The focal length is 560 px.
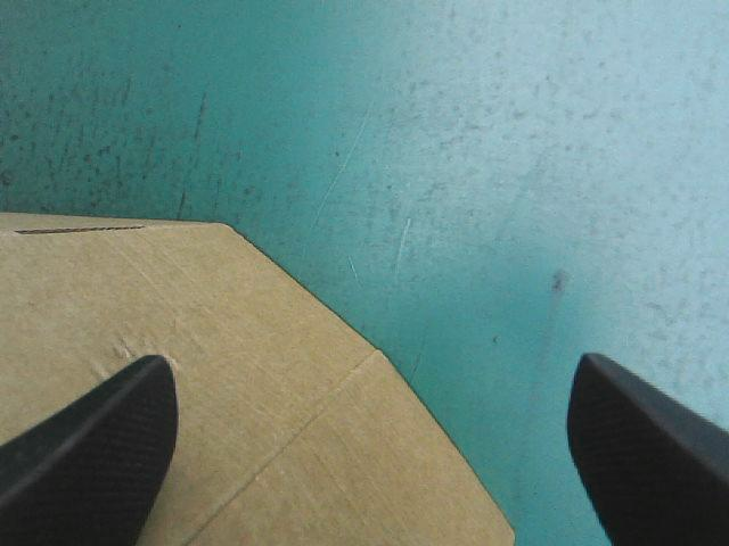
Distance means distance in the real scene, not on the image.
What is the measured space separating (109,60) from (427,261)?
8.13 inches

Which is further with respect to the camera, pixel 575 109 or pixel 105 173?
pixel 105 173

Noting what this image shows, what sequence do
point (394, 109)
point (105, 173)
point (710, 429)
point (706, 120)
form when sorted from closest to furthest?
point (710, 429) → point (706, 120) → point (394, 109) → point (105, 173)

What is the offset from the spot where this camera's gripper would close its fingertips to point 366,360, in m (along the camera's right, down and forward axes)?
(0.000, 0.019, 0.130)

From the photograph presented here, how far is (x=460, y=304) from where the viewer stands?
0.259m

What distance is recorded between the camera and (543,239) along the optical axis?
249 mm

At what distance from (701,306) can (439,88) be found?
0.145 m

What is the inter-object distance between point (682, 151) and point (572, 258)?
6.1 centimetres

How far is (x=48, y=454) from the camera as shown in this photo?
0.265ft

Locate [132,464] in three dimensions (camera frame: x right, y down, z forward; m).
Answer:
(-0.042, 0.040, 0.103)

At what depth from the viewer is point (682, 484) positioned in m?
0.082

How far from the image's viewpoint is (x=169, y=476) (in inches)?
4.99

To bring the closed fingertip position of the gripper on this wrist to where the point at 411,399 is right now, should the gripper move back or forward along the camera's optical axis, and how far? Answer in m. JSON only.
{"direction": "forward", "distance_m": 0.136}

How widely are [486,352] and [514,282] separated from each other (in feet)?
0.111

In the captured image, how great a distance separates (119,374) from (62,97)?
268 millimetres

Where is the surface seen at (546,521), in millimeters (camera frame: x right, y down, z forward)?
(80, 121, 249)

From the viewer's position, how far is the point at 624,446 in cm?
9.9

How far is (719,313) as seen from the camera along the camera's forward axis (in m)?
0.230

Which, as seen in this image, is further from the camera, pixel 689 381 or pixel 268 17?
pixel 268 17

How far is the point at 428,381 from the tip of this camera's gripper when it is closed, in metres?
0.147

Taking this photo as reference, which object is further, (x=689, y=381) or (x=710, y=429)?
(x=689, y=381)

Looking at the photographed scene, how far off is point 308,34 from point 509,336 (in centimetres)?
17.4

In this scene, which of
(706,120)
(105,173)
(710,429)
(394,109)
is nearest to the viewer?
(710,429)

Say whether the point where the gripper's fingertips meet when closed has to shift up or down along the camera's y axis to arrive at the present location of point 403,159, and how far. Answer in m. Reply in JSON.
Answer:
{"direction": "up", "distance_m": 0.073}

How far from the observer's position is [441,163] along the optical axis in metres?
0.261

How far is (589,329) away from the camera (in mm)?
244

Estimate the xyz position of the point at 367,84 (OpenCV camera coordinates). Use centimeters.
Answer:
(0.2, -7.8, 27.1)
